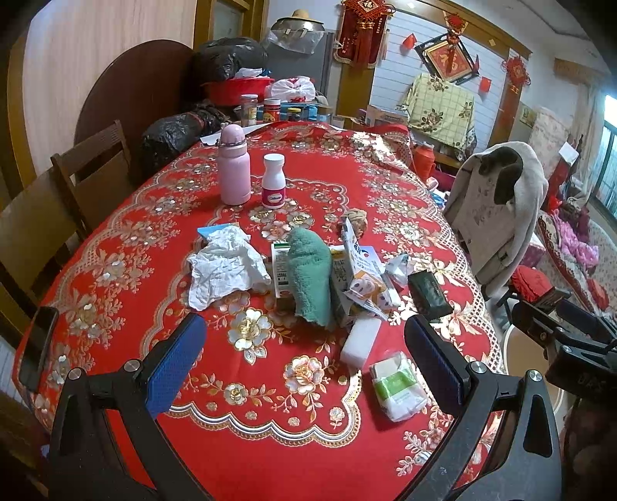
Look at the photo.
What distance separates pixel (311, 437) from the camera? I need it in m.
~0.195 m
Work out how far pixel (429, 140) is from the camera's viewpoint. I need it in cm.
~242.9 cm
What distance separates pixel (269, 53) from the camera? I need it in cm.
~145.4 cm
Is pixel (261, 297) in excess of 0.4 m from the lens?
no
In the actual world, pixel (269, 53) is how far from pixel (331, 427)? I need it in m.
~2.256 m
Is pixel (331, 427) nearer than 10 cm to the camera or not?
no
